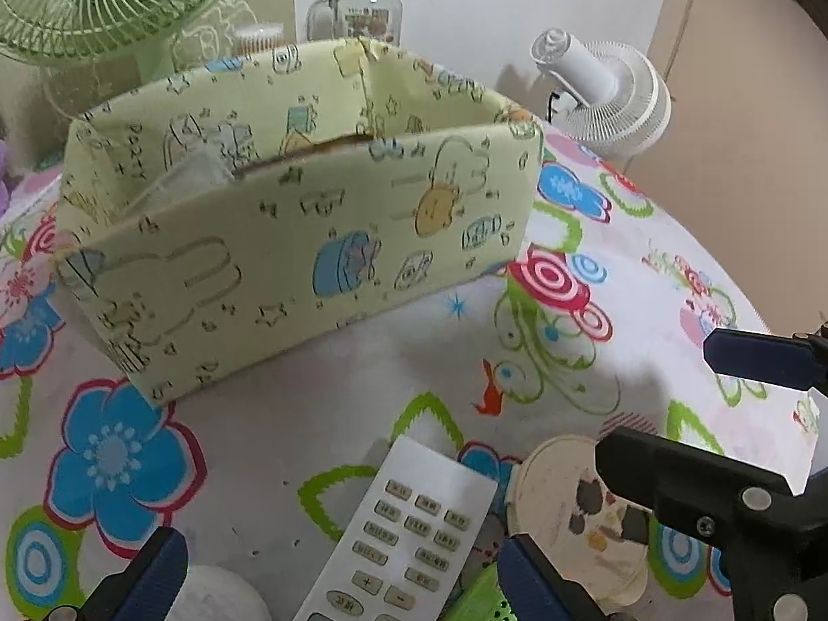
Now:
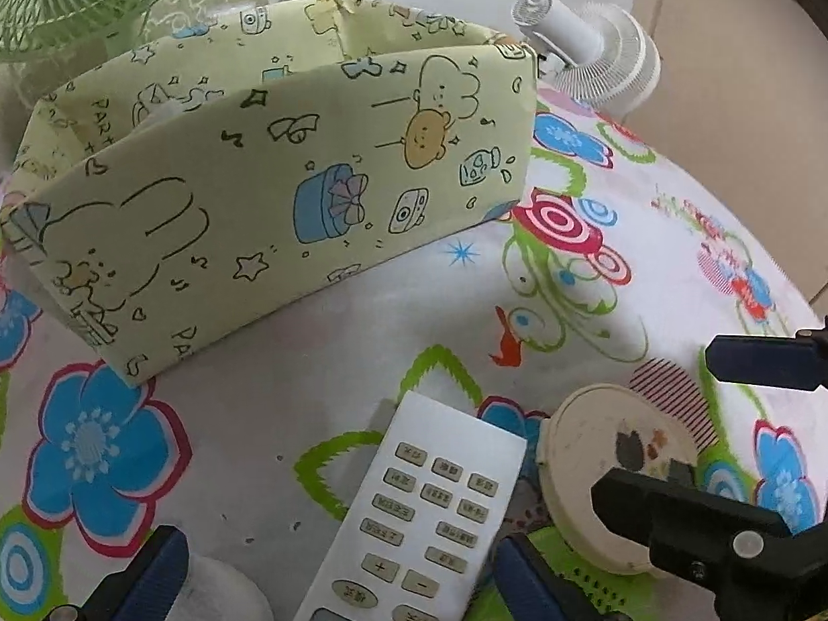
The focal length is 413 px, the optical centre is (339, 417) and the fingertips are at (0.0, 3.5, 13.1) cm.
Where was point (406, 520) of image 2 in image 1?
[391, 544]
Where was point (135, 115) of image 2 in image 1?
[167, 142]
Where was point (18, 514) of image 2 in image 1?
[39, 513]
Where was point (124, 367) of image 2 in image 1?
[150, 391]
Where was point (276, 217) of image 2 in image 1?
[298, 275]
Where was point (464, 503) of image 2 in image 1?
[440, 534]
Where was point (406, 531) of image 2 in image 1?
[391, 554]
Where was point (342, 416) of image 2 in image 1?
[342, 450]
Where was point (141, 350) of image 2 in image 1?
[167, 378]
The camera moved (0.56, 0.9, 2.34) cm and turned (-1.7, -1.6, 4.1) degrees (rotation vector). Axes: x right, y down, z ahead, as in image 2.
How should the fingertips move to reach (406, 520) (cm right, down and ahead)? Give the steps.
Same point in image 1: (391, 544)
Lens distortion: small
With the camera's turn undone = (391, 544) rotated by (1.7, 1.6, -4.1) degrees = (411, 527)
Disparity in y = 527 - 520 = 7 px, too small to triangulate
Depth by eye ~ 11.6 cm
Right of the camera = (x - centre x) * depth / focal length = (406 - 339) * 11.6 / 413 = 1.9 cm
Down from the camera = (y - centre y) * depth / focal length = (520 - 417) * 11.6 / 413 = 2.9 cm
Offset = (right, down, depth) - fingertips = (1.9, 2.9, 11.6) - (0.0, 3.5, 13.1) = (1.9, -0.6, -1.5) cm
Between the fingers? yes
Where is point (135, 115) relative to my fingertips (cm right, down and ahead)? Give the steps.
Same point in image 1: (167, 142)
Lens distortion: too large to triangulate
Depth by eye ~ 16.3 cm
Right of the camera ~ -11.4 cm
Down from the camera ~ -16.9 cm
Offset = (right, down, depth) - fingertips = (-11.4, -16.9, 16.3) - (0.0, 3.5, 13.1) = (-11.4, -20.4, 3.2) cm
Between the fingers? no
